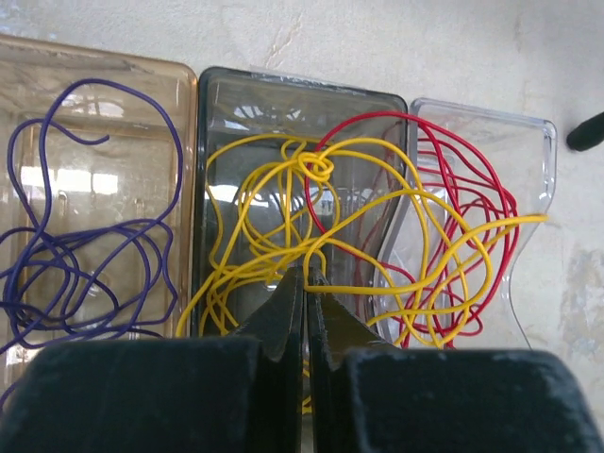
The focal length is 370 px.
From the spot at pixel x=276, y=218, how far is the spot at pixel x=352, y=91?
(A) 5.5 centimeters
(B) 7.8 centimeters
(B)
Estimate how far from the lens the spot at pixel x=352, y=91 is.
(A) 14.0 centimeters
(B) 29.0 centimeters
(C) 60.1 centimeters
(A)
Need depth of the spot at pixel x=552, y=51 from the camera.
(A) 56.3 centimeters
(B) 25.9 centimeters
(B)
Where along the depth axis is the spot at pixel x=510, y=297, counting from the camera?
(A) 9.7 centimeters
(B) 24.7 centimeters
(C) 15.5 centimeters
(B)
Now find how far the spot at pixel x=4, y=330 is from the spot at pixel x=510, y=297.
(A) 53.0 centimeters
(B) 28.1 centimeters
(B)
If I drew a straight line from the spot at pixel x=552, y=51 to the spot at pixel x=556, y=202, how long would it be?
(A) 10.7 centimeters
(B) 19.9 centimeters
(A)
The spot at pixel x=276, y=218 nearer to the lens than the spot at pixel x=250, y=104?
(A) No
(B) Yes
(A)
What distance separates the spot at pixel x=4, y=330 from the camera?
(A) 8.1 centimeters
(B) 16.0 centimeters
(B)
